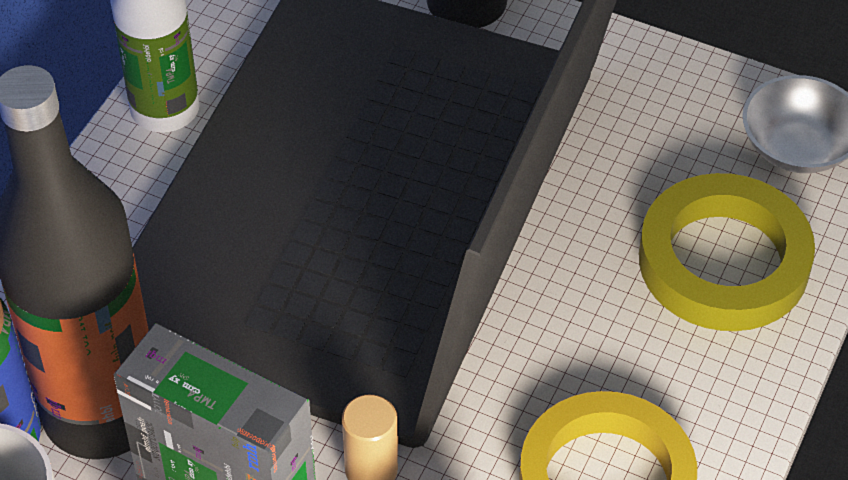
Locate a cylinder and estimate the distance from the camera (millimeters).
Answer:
(370, 439), 1146 millimeters

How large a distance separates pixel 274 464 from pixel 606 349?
0.315m

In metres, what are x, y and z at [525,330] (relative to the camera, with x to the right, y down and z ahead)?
(0.066, 0.059, 1.268)

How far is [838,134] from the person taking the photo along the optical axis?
4.459 ft

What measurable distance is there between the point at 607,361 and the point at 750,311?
97mm

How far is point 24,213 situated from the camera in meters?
1.043

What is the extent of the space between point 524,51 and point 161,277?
317mm

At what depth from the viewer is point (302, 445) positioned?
41.08 inches

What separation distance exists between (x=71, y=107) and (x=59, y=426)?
1.654ft

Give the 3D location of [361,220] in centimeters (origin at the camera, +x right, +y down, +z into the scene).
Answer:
(-4.2, -1.3, 130.8)

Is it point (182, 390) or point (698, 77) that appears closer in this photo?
point (182, 390)

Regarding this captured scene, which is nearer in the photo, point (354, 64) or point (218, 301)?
point (218, 301)

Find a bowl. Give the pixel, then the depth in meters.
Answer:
(798, 123), 1.371 meters

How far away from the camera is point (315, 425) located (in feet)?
4.013

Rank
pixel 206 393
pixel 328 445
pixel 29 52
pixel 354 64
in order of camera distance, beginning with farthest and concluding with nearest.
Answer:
pixel 29 52 → pixel 354 64 → pixel 328 445 → pixel 206 393

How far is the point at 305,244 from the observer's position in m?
1.295

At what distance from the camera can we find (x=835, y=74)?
2.502 metres

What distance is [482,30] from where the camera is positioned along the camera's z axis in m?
1.415

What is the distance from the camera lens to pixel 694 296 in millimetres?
1255
